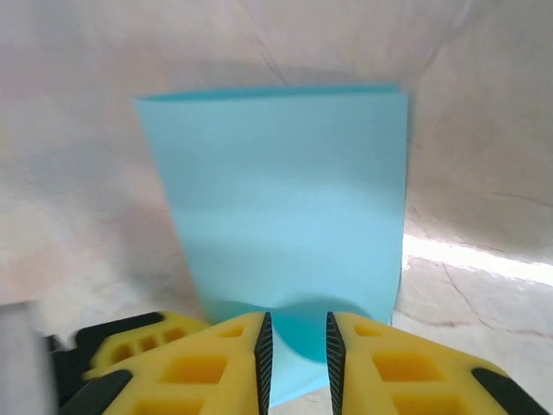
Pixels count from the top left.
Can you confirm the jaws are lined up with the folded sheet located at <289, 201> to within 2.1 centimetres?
Yes
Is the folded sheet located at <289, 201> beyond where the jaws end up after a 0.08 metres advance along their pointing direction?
No
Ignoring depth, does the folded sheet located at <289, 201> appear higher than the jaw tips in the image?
Yes
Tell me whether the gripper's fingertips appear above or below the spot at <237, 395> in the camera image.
Above
